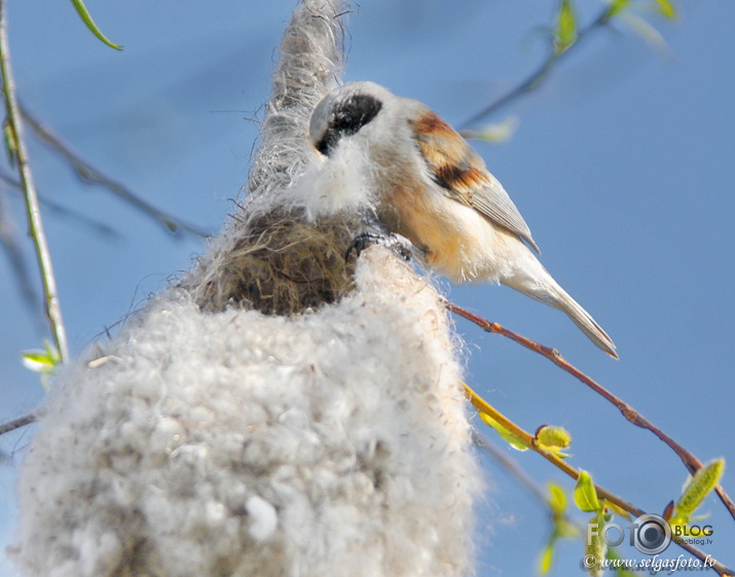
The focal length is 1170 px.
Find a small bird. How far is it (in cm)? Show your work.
Pixel: (436, 193)
Opposite edges: (328, 95), (615, 357)
Span in the image = √((615 - 328)² + (357 - 95)²) = 389 px
True span ≈ 11.1 cm
Distance from the camera = focal length · true span / span in the image = 1170 · 11.1 / 389 = 33.4 cm
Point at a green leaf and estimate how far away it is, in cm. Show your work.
Pixel: (698, 490)
Opposite edges: (672, 524), (722, 459)
Span in the image = √((722 - 672)² + (524 - 459)²) = 82 px
True span ≈ 1.8 cm
Distance from the camera = focal length · true span / span in the image = 1170 · 1.8 / 82 = 25.7 cm
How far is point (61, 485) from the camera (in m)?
0.241
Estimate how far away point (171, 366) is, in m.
0.248
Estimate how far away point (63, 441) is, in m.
0.245
